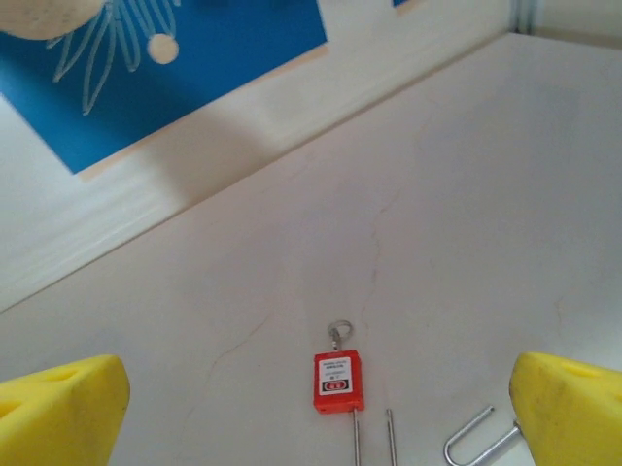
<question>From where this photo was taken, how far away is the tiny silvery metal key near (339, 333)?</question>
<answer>36.6 centimeters</answer>
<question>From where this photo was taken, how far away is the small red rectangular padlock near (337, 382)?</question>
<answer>31.3 centimeters</answer>
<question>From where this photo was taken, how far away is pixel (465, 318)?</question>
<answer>33.9 centimeters</answer>
